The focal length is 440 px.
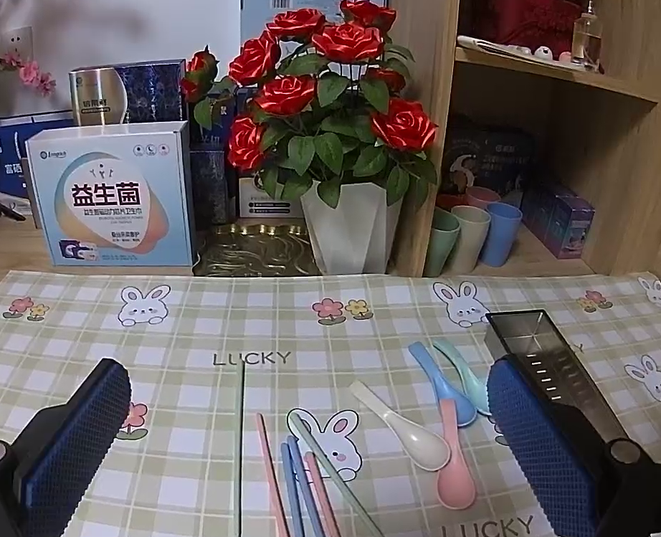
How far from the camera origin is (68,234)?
0.66 metres

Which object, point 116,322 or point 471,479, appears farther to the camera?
point 116,322

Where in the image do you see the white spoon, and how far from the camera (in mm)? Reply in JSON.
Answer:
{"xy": [404, 427], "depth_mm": 439}

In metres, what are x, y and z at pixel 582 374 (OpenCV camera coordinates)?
(0.302, 0.132, 0.457)

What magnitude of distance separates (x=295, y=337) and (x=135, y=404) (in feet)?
0.71

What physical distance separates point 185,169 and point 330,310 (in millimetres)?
310

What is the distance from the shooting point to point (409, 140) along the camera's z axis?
0.49 m

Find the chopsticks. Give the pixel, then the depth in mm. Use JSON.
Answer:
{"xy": [309, 510], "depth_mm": 349}

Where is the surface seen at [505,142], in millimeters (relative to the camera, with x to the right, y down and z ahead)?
(379, -264, 869)

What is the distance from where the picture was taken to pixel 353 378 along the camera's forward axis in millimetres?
500

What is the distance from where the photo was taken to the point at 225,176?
78.7cm

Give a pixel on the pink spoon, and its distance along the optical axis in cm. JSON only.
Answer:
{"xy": [451, 463], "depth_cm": 39.9}

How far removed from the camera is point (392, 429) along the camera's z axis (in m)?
0.44

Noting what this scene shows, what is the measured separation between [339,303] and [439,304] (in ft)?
0.48

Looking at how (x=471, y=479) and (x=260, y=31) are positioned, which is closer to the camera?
(x=471, y=479)

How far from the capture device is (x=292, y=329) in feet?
1.86

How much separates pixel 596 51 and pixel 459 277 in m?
0.47

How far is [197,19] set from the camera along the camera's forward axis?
753 mm

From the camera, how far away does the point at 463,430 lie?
437 millimetres

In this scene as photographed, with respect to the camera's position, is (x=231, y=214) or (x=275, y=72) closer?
(x=275, y=72)
